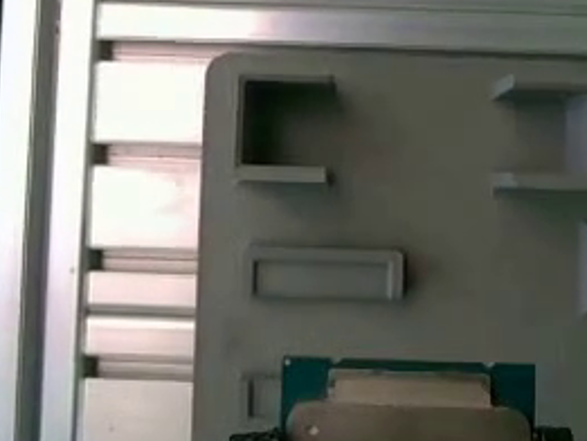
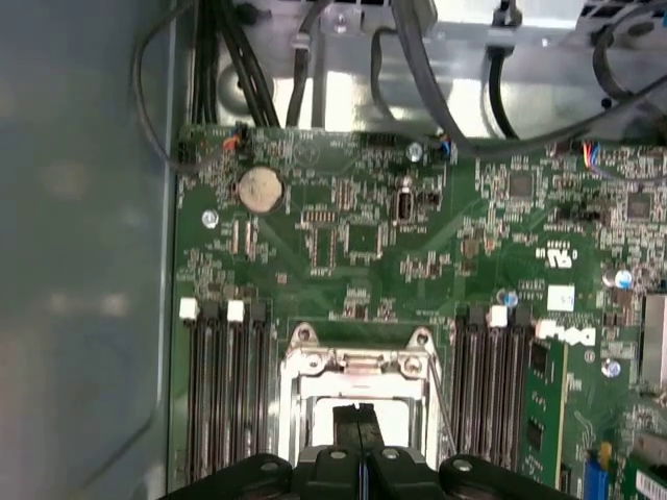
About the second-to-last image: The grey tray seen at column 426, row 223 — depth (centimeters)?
33.2 cm
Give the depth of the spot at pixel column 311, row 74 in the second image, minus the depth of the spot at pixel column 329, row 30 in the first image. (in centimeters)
-12.9 cm
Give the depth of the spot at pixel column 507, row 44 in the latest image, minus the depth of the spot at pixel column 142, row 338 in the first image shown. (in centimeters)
-22.4 cm
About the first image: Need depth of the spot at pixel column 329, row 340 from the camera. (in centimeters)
33.4 cm
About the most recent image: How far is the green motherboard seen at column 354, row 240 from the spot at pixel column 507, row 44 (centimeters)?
10.0 cm
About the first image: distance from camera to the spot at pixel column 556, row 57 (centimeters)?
33.2 cm
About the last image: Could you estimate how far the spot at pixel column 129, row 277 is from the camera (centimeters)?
15.8 cm
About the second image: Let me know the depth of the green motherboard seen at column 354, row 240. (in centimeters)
19.5 cm
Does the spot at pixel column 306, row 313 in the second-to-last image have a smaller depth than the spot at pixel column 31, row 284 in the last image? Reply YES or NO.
NO
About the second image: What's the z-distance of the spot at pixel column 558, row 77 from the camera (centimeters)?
20.8 cm
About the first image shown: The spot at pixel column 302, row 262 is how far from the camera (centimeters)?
32.4 cm
